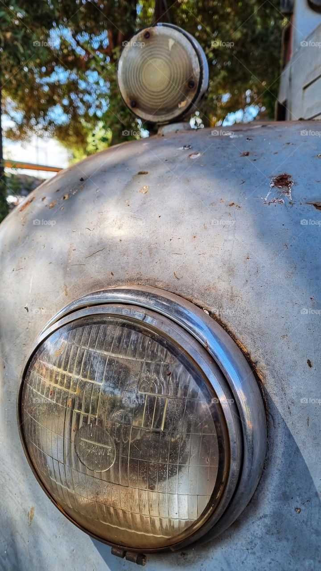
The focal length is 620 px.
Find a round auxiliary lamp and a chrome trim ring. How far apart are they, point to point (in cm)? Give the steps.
Round auxiliary lamp: at (162, 73), depth ≈ 65.5 cm
Chrome trim ring: at (228, 383), depth ≈ 43.3 cm
Gap across the image ≈ 29.7 cm
Depth gap = 65.5 - 43.3 = 22.2 cm
Straight-line distance = √(gap across the image² + depth gap²) = √(29.7² + 22.2²) = 37.1 cm
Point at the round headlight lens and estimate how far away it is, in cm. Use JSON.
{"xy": [124, 430], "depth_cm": 43.1}
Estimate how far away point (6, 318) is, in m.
0.582
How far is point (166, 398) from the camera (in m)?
0.426
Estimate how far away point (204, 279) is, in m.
0.480
